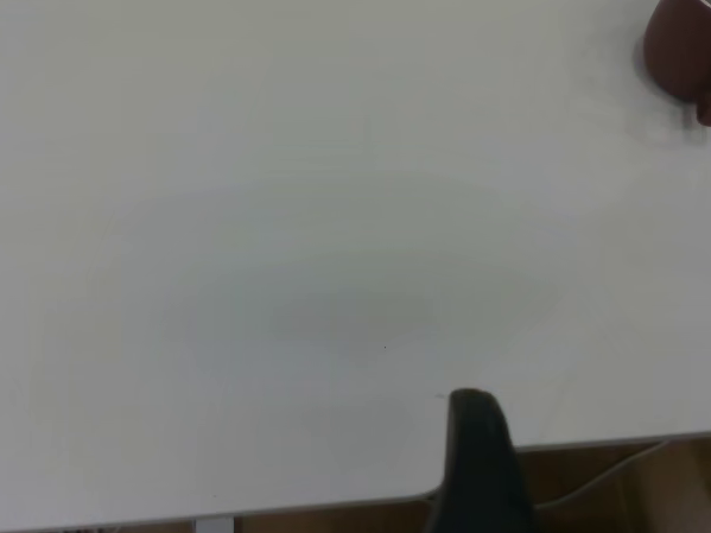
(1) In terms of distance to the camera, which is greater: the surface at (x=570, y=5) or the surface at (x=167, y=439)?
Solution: The surface at (x=570, y=5).
